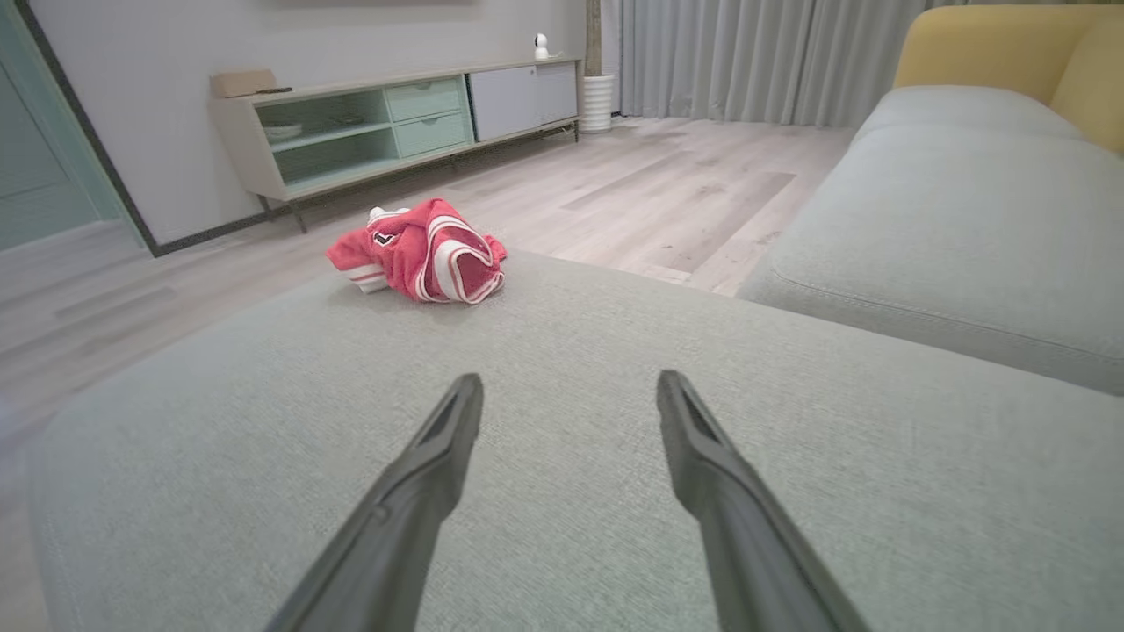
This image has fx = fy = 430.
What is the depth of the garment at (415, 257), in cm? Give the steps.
Actual span ≈ 9.2 cm
Opposite edges: (414, 301), (418, 204)
Span in pixels = sqrt((418 - 414)^2 + (301 - 204)^2) = 97 px
Distance from the camera = focal length * actual span / span in pixels = 430 * 9.2 / 97 = 40.8 cm
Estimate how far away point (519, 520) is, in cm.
21.6
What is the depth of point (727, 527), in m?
0.070
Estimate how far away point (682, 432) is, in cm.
8.7
